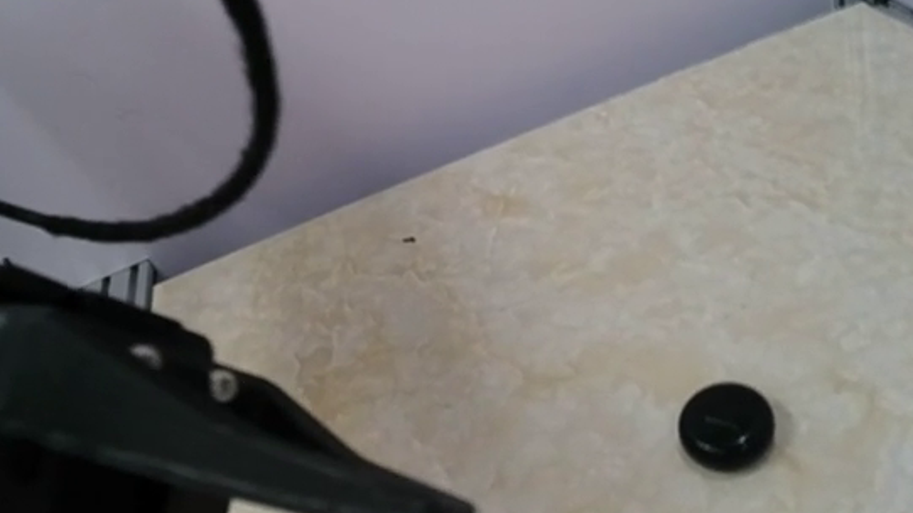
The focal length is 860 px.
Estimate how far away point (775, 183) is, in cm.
57.8
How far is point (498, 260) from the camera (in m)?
0.612
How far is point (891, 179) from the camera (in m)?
0.538
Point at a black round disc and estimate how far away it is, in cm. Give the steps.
Pixel: (728, 421)
Edges: (679, 427), (773, 427)
Apparent size = 773 − 679 = 94 px
Actual size ≈ 4.8 cm
Distance from the camera = focal length × actual size / apparent size = 860 × 4.8 / 94 = 43.9 cm
